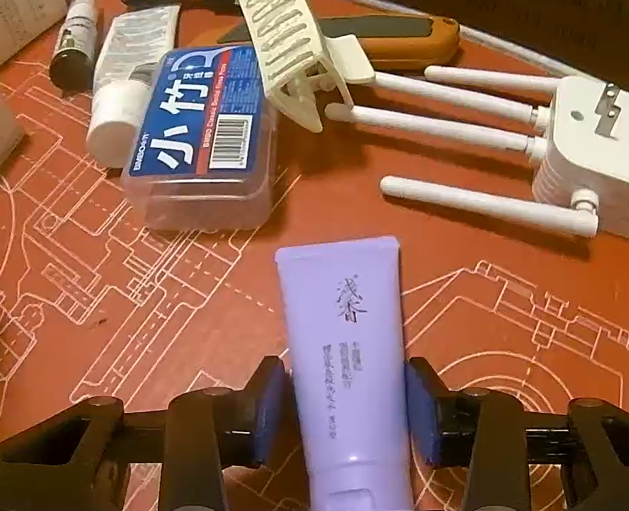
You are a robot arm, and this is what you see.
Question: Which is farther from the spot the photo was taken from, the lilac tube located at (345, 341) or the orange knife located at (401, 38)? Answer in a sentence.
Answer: Seen from the camera, of the lilac tube located at (345, 341) and the orange knife located at (401, 38) the further one is the orange knife.

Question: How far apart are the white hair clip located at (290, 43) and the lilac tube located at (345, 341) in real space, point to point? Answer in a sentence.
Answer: distance from the white hair clip located at (290, 43) to the lilac tube located at (345, 341) is roughly 11.5 cm

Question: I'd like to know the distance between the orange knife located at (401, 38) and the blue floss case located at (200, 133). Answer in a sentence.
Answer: The distance of the orange knife located at (401, 38) from the blue floss case located at (200, 133) is about 11.3 cm.

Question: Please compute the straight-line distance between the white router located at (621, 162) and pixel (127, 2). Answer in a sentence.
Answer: The Euclidean distance from the white router located at (621, 162) to pixel (127, 2) measures 29.0 cm.

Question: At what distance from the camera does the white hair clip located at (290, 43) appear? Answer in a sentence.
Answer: The estimated depth of the white hair clip located at (290, 43) from the camera is 18.5 cm.

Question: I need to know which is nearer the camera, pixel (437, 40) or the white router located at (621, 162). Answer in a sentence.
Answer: Checking pixel (437, 40) against the white router located at (621, 162), the one with less depth is the white router located at (621, 162).

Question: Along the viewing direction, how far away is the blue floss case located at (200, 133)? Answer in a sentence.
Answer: Along the camera's viewing axis, the blue floss case located at (200, 133) is 18.8 cm out.

